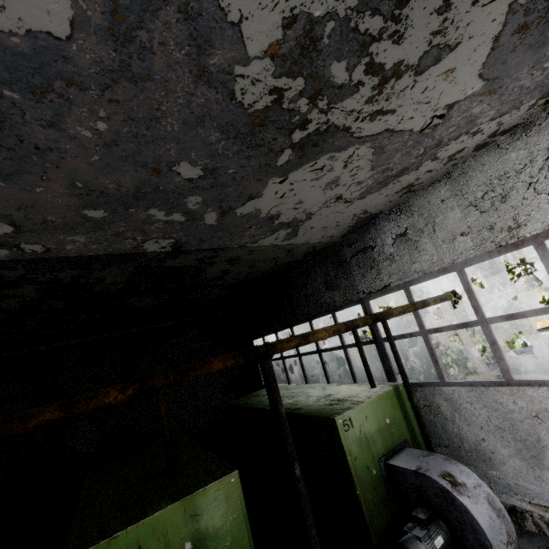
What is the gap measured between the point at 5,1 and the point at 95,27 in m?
0.46

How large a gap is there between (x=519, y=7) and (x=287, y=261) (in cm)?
688

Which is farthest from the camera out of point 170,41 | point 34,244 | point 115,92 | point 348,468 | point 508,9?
point 348,468

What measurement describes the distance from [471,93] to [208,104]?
3409 mm

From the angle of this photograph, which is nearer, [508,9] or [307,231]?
[508,9]

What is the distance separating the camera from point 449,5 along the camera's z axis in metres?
2.40

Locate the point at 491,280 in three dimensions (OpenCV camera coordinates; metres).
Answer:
(6.09, 0.16, 7.69)

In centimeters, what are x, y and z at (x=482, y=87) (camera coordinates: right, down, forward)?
(267, -240, 353)

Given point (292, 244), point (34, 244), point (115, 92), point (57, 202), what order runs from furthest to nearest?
1. point (292, 244)
2. point (34, 244)
3. point (57, 202)
4. point (115, 92)

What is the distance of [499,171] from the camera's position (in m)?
4.95

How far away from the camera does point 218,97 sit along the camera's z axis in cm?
264

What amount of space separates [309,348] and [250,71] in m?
20.6

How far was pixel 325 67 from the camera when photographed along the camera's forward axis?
265cm

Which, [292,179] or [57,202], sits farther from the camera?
[292,179]

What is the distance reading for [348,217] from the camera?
6.62 m

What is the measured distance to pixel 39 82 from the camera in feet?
6.94

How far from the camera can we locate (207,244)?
19.2ft

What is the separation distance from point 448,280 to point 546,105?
34.0 metres

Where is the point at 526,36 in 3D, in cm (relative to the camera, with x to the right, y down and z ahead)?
(270, -255, 294)

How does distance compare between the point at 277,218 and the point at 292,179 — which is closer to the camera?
the point at 292,179

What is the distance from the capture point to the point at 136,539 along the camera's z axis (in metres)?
3.17

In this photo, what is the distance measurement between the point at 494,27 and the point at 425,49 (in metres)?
0.69

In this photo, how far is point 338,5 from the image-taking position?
85.3 inches
